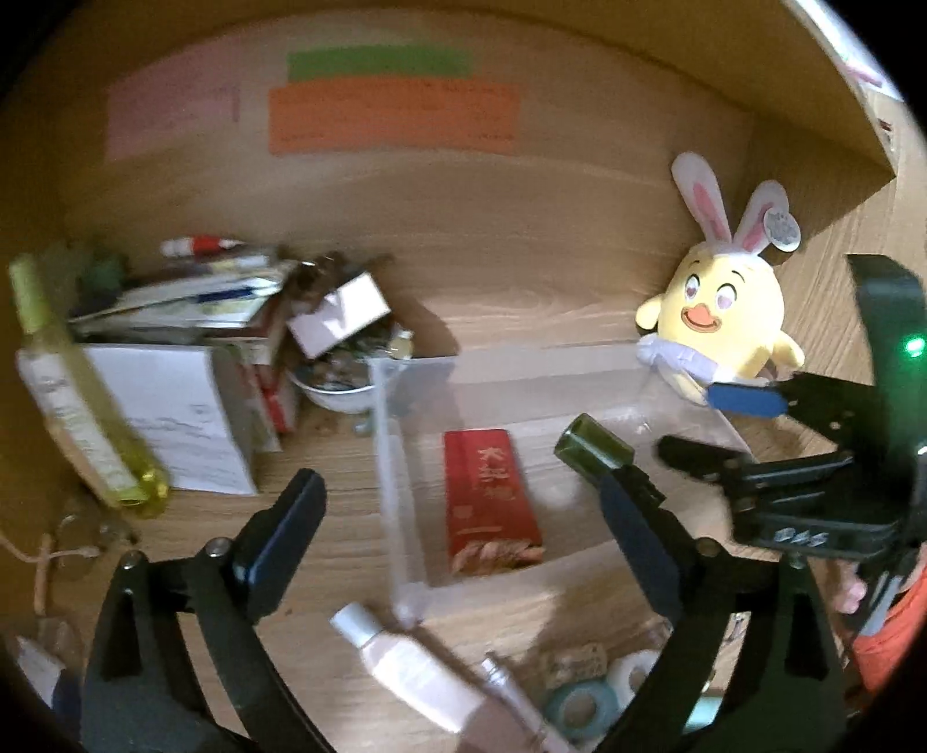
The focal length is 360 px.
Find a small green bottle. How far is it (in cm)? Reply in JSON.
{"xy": [591, 449], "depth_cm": 24.6}
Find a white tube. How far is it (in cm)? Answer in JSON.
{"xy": [406, 666], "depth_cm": 14.4}
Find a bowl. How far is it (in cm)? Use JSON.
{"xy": [340, 397], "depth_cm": 25.6}
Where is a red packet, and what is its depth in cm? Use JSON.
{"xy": [490, 499], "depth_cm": 23.0}
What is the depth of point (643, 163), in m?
0.286
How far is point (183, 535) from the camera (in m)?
0.186
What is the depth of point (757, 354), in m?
0.266
